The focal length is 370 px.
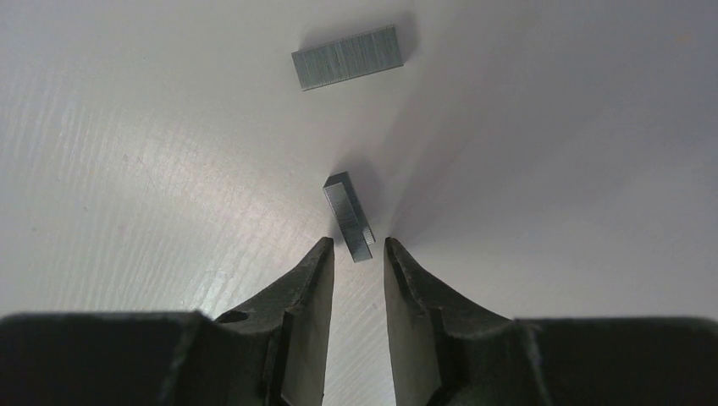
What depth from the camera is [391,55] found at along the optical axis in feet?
0.376

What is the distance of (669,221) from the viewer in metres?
0.136

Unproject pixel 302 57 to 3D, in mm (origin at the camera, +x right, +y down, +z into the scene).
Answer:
(-19, -47, 118)

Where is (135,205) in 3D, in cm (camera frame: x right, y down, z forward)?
(-9.9, 0.1, 15.7)

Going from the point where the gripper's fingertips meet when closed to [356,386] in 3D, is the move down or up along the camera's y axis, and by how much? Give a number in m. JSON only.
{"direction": "down", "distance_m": 0.080}

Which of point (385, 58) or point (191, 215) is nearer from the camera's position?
point (385, 58)

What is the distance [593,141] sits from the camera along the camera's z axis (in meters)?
0.127

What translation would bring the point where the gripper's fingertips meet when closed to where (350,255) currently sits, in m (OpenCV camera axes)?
(-0.003, 0.005, 0.008)

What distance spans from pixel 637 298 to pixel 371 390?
13.2 cm

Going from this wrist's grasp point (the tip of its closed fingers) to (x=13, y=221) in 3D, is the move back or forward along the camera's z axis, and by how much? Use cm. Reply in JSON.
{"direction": "forward", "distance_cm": 1.9}

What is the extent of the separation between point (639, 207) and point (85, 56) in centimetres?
21.3

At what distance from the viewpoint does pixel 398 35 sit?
4.69 inches

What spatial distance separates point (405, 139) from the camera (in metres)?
0.134

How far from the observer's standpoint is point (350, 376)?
0.188 metres

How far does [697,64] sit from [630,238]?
0.208 ft

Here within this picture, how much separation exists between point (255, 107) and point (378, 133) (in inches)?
1.83

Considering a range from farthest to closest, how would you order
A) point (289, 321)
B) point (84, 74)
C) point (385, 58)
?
point (84, 74) → point (385, 58) → point (289, 321)

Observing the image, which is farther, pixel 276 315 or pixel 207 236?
pixel 207 236

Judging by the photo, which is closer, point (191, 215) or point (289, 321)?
point (289, 321)

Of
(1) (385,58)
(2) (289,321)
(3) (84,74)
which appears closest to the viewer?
(2) (289,321)

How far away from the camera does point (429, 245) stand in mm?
151

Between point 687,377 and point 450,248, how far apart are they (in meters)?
0.120

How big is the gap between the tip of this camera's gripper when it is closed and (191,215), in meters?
0.073

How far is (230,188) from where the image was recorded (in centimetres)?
14.9

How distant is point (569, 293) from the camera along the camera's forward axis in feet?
0.505

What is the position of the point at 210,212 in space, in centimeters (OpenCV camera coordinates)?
(-6.5, 0.4, 15.5)

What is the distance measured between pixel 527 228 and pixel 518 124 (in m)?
0.042
